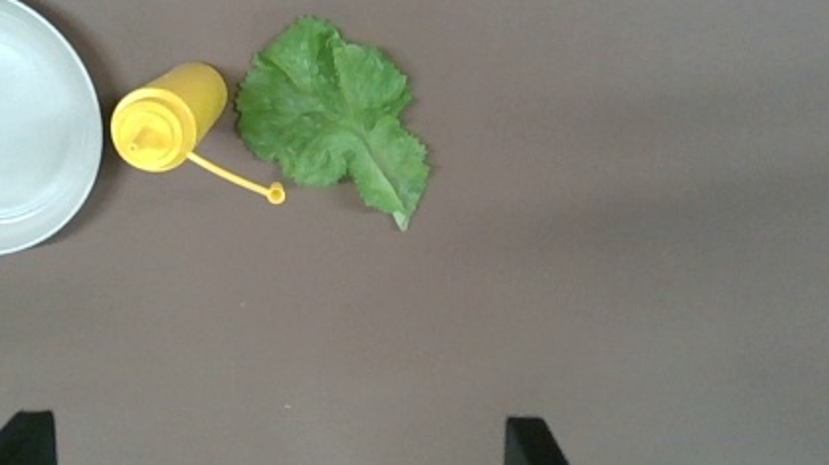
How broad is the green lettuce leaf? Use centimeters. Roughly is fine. I'd say 14 cm.
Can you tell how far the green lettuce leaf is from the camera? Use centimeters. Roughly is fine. It's roughly 55 cm from the lens.
